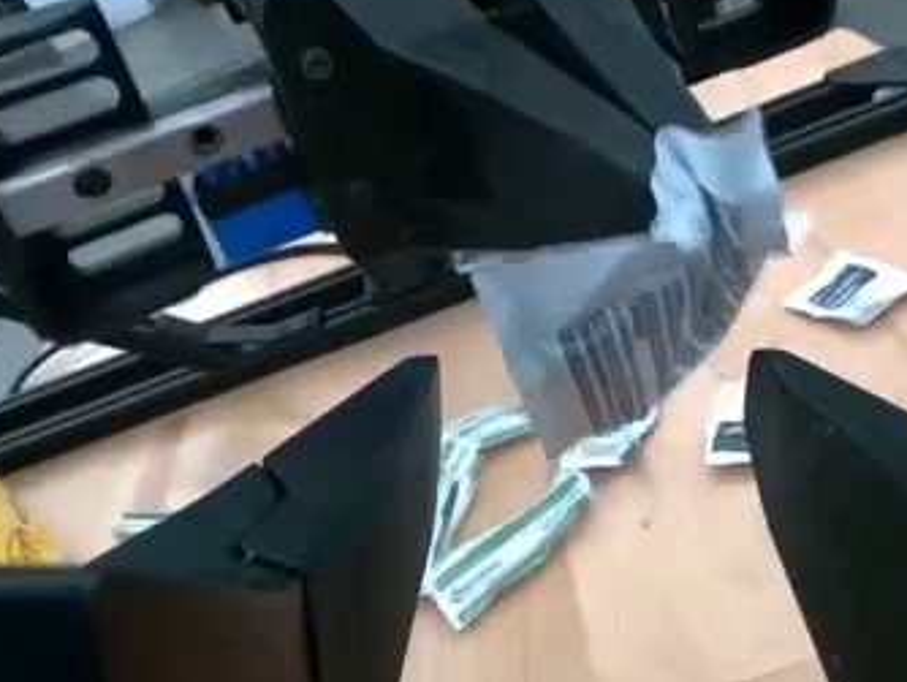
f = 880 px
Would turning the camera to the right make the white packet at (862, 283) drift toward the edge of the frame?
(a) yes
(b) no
b

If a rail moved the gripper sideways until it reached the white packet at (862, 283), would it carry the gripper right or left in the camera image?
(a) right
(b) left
a

